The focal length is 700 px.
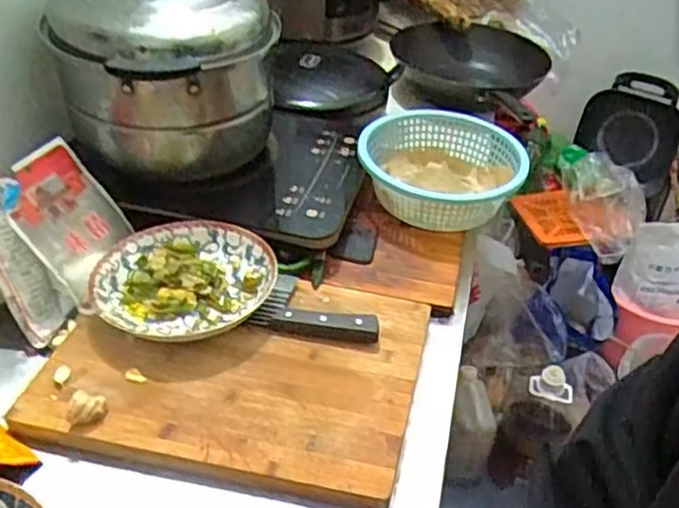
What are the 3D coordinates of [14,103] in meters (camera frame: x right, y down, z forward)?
(-0.381, -0.177, 0.868)

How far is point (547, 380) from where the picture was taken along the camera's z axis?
4.749 feet

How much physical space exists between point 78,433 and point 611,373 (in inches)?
49.82

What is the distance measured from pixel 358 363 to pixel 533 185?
142.0 cm

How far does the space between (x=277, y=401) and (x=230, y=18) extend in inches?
17.75

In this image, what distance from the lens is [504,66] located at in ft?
5.036

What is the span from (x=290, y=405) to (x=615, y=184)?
1.571 meters

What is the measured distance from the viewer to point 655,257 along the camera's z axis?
69.85 inches

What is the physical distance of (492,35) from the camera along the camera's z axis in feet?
5.135

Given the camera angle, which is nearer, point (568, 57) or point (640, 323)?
point (568, 57)

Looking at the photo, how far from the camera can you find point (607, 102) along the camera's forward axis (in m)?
2.142

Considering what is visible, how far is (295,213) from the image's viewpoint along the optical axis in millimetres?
900

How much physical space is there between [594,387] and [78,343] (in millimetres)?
1192

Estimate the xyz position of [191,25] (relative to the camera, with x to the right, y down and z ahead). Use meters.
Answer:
(-0.167, -0.260, 0.824)

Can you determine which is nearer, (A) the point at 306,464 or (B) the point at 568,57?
(A) the point at 306,464

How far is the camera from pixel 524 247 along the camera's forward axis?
1.897 m

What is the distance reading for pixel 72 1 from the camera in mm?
823

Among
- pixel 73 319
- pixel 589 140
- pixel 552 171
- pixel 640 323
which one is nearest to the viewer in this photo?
pixel 73 319

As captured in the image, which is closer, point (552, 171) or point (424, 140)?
point (424, 140)

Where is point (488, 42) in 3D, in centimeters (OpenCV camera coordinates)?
(33.5, -47.4, 155.2)

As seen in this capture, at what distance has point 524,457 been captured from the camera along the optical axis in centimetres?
152.1

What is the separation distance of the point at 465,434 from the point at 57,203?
1.018 metres

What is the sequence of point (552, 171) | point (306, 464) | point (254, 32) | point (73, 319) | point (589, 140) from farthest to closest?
point (589, 140) > point (552, 171) > point (254, 32) > point (73, 319) > point (306, 464)
